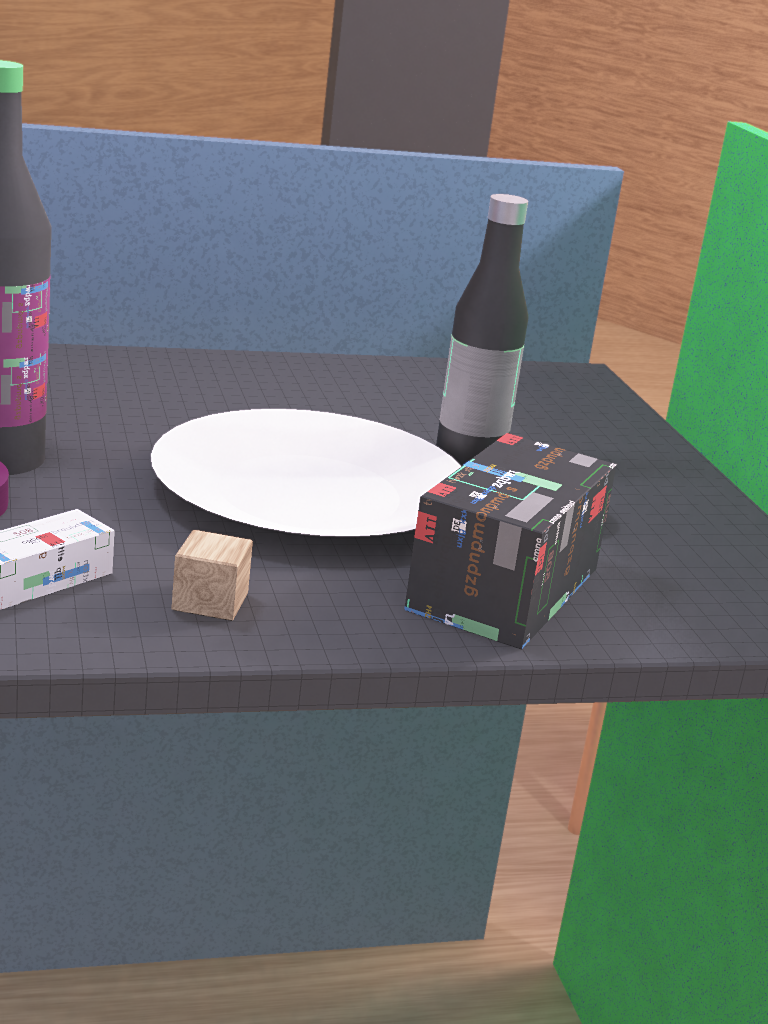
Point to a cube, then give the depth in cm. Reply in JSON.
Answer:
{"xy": [211, 575], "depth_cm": 97.8}

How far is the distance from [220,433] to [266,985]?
0.902 metres

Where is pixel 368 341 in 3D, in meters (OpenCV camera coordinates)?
(-0.016, -0.181, 1.598)

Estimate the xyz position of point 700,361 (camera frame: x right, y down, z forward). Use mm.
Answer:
(332, -158, 1581)

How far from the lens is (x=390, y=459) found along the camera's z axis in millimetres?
1252

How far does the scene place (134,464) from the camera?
1207 millimetres

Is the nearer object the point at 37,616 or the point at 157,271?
the point at 37,616

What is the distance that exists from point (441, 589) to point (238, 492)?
8.99 inches

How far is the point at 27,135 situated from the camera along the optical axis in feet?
4.682

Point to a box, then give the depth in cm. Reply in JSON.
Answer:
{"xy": [508, 538], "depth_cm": 97.8}

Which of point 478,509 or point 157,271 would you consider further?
point 157,271

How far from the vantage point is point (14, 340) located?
1116mm

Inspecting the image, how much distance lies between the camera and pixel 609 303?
4.758 metres

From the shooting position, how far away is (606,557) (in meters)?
1.151

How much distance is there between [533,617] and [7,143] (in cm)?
50.1

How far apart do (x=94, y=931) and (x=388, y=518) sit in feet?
3.027

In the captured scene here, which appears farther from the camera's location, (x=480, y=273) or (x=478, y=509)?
(x=480, y=273)

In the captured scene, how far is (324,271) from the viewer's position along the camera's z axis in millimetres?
1553

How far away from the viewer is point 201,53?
4078mm
